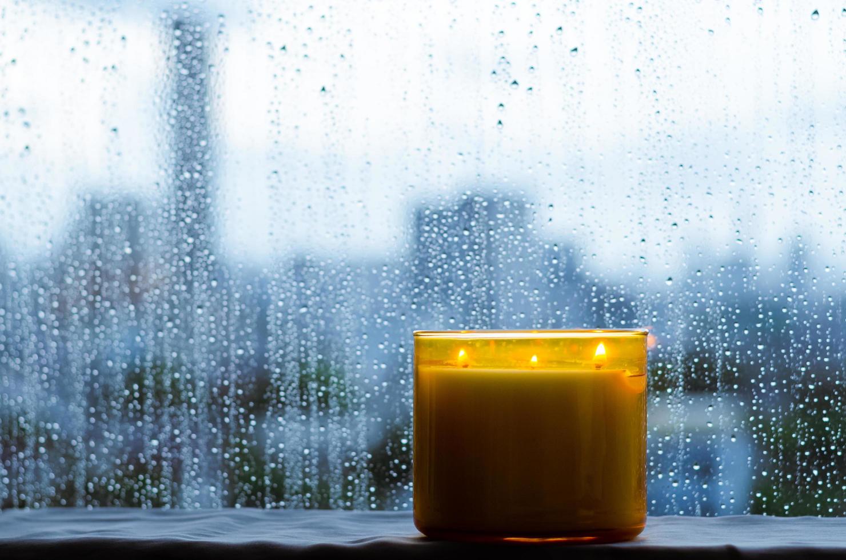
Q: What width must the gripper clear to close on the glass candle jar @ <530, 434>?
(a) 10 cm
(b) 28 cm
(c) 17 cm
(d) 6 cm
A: (a) 10 cm
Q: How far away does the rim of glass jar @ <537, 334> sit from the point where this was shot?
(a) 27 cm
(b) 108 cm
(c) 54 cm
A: (c) 54 cm
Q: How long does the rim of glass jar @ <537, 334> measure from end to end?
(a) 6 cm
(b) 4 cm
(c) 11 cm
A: (c) 11 cm
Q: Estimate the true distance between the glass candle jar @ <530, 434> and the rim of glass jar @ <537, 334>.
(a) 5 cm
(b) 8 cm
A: (a) 5 cm
